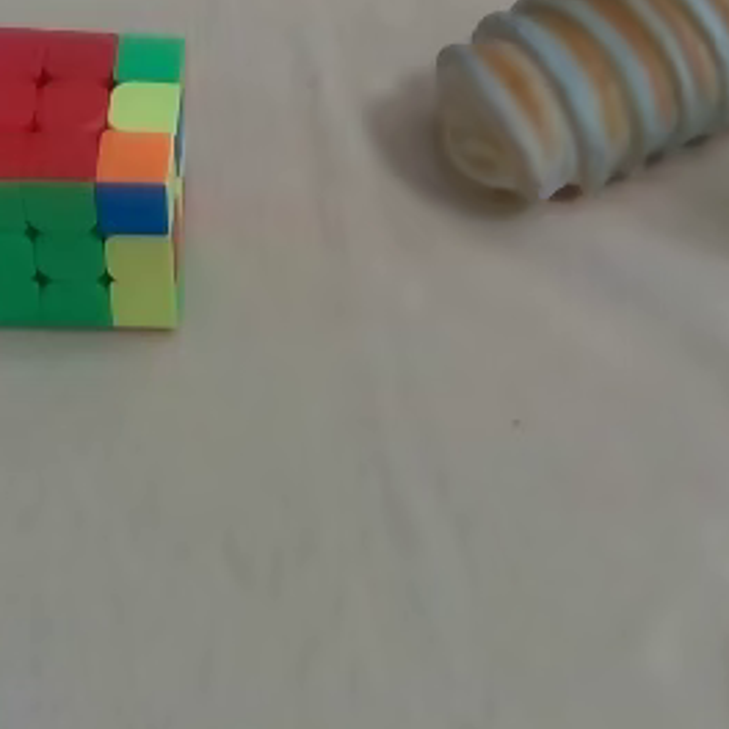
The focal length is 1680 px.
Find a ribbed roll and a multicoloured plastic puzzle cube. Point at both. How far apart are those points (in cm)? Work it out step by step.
Ribbed roll: pixel (655, 48), depth ≈ 47.2 cm
Multicoloured plastic puzzle cube: pixel (70, 133), depth ≈ 42.8 cm
Offset in the image plane ≈ 16.3 cm
Depth offset = 47.2 − 42.8 = 4.4 cm
Straight-line distance = √(offset in the image plane² + depth offset²) = √(16.3² + 4.4²) = 16.9 cm
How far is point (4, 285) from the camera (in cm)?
45.3
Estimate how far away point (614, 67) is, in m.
0.47
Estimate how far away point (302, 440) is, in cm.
44.6
